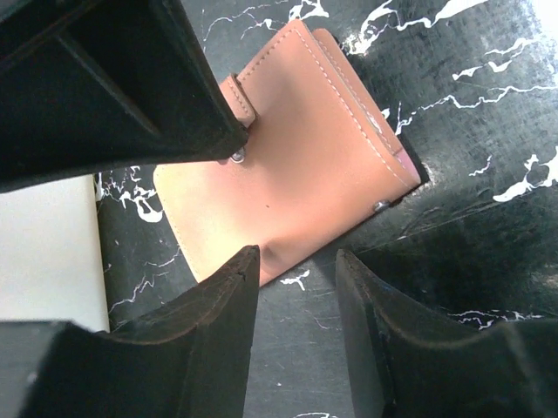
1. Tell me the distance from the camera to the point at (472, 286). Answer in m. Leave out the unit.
0.130
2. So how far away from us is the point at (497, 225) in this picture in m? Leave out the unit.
0.124
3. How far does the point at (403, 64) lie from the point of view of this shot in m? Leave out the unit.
0.135
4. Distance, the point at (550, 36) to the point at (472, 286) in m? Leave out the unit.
0.085
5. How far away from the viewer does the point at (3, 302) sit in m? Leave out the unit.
0.193
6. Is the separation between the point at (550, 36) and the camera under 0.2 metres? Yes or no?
Yes.
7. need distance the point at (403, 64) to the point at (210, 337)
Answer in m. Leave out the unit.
0.116
